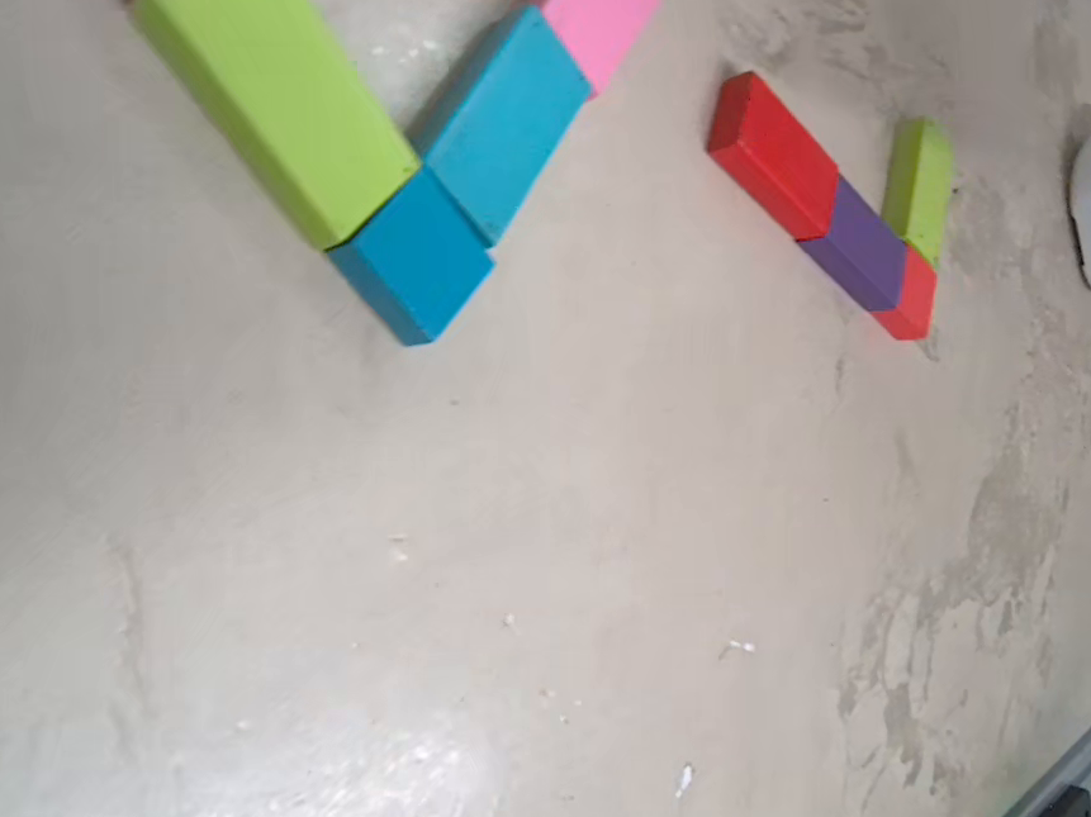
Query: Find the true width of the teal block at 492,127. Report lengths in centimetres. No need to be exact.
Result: approximately 3 centimetres
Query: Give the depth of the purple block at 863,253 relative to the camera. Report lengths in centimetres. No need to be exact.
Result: approximately 34 centimetres
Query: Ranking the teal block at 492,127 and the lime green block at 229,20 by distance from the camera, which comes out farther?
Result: the teal block
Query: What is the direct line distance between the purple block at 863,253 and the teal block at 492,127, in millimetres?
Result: approximately 184 millimetres
